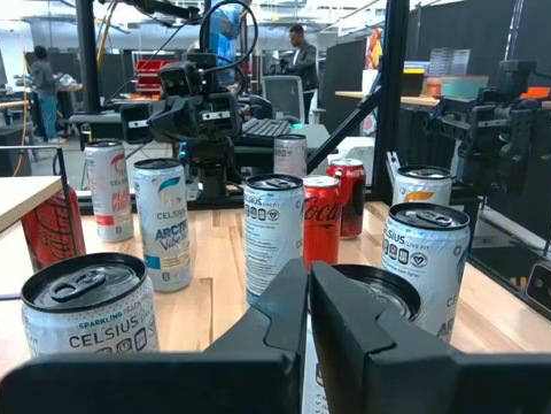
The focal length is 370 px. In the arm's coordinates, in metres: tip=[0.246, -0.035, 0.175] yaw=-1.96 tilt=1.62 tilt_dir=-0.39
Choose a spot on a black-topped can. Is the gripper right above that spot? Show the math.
Black-topped can: at (88, 314)
Where the gripper would land: below the picture
Error right in the picture ~ -0.086 m
Error up in the picture ~ 0.033 m
Picture right, in the arm's axes = (cos(yaw), sin(yaw)) = (cos(-1.96), sin(-1.96)) = (-0.379, -0.925)
Picture up, in the arm's axes = (-sin(yaw), cos(yaw)) = (0.925, -0.379)
Move = error right * picture right + error up * picture up = -0.086 * (-0.379, -0.925) + 0.033 * (0.925, -0.379) = (0.063, 0.067) m
Target = tip + move = (0.246, -0.035) + (0.063, 0.067) = (0.309, 0.032) m
Length of the move = sqrt(0.063**2 + 0.067**2) = 0.092 m
Lined up (within 0.02 m)? 0.092 >= 0.02, so no
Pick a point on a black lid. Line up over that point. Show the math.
Black lid: at (427, 216)
Where the gripper would land: below the picture
Error right in the picture ~ 0.096 m
Error up in the picture ~ 0.145 m
Picture right, in the arm's axes = (cos(yaw), sin(yaw)) = (cos(-1.96), sin(-1.96)) = (-0.379, -0.925)
Picture up, in the arm's axes = (-sin(yaw), cos(yaw)) = (0.925, -0.379)
Move = error right * picture right + error up * picture up = 0.096 * (-0.379, -0.925) + 0.145 * (0.925, -0.379) = (0.098, -0.144) m
Target = tip + move = (0.246, -0.035) + (0.098, -0.144) = (0.344, -0.179) m
Length of the move = sqrt(0.098**2 + (-0.144)**2) = 0.174 m
Lined up to begin with (within 0.02 m)? 0.174 >= 0.02, so no
